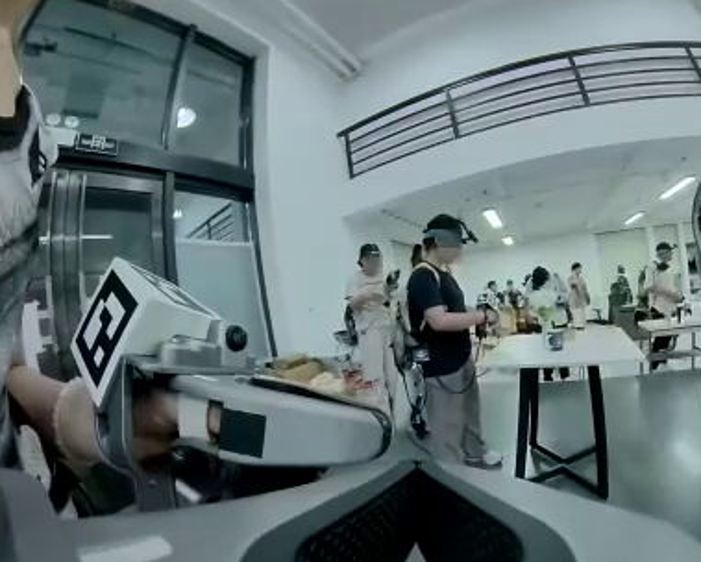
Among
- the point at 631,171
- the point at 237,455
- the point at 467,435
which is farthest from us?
the point at 631,171

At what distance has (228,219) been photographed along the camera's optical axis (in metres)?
2.929

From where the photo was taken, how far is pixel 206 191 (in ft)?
8.908

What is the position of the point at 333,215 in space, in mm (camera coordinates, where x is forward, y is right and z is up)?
(3656, -222, 837)

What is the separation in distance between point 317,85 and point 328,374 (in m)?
3.842

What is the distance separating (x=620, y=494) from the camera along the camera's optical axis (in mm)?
645

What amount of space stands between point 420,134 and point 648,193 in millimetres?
3828

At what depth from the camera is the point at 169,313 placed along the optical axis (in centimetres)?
15.2

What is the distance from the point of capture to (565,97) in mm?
2238

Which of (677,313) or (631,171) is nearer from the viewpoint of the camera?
(677,313)

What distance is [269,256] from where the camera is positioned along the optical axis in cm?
294.3

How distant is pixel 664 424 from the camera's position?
91.0cm

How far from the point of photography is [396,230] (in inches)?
184.53

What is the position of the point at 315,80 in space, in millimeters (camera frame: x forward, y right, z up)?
(3718, -607, 2832)

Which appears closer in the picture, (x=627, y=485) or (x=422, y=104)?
(x=627, y=485)

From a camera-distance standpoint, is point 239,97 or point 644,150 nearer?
point 644,150

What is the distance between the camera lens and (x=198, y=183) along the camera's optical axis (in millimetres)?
2604

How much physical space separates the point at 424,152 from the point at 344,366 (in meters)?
2.600

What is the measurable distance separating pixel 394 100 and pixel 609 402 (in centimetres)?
427.9

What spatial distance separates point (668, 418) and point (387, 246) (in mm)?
4128

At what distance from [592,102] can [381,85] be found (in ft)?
9.031

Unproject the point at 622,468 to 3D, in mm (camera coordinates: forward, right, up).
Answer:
(782, 1343, -935)

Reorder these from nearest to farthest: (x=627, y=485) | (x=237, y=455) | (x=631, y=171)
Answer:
(x=237, y=455)
(x=627, y=485)
(x=631, y=171)
